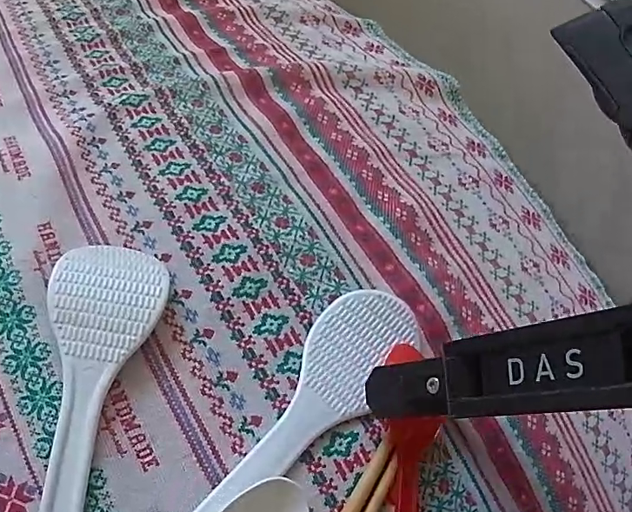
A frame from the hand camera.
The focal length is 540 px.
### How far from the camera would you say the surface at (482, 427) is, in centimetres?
about 22.2 centimetres

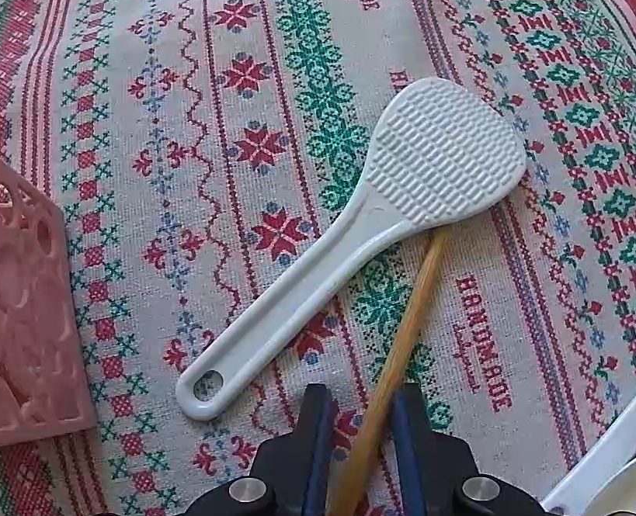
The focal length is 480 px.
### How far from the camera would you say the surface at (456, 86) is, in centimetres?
about 14.9 centimetres

